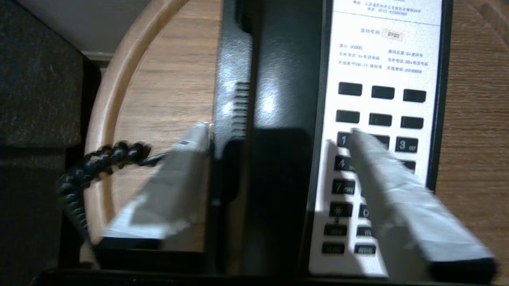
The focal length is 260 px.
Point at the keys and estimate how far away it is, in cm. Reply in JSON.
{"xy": [381, 119], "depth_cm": 18.0}
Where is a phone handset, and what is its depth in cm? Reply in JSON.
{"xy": [274, 119], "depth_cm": 16.2}
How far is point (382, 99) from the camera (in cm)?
18.0
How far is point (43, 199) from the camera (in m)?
0.559
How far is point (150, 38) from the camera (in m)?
0.203
